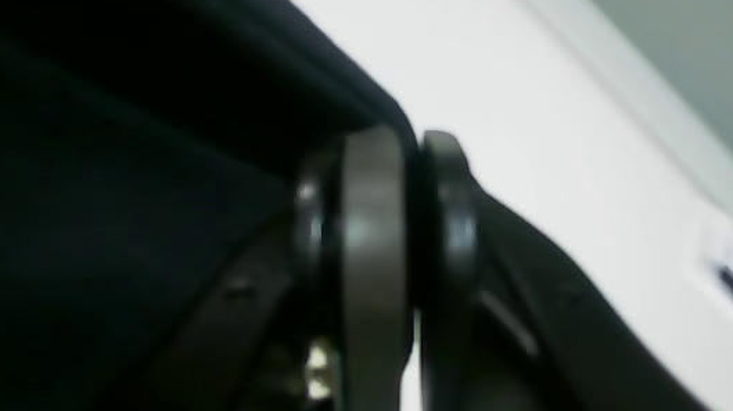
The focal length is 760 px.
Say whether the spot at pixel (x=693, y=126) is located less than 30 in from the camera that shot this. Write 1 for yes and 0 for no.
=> 1
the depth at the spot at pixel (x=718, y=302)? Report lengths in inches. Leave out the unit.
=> 21.8
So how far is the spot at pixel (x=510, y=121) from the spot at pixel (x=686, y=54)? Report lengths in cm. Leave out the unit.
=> 21.0
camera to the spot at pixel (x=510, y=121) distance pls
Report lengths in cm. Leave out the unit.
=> 49.3
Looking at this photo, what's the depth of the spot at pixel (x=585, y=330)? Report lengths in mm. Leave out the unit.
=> 75
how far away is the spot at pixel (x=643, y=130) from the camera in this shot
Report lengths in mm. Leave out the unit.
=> 574
